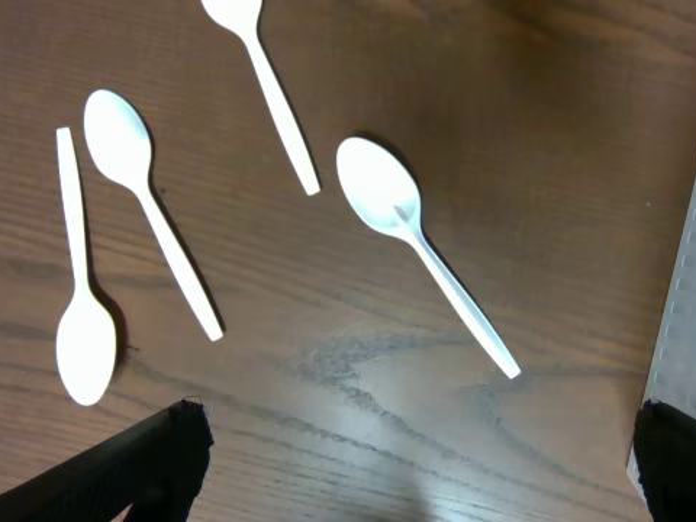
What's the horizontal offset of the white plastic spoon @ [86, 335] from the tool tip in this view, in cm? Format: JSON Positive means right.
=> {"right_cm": -19.9}
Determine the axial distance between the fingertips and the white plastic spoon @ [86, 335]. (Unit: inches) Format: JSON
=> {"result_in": 6.4}
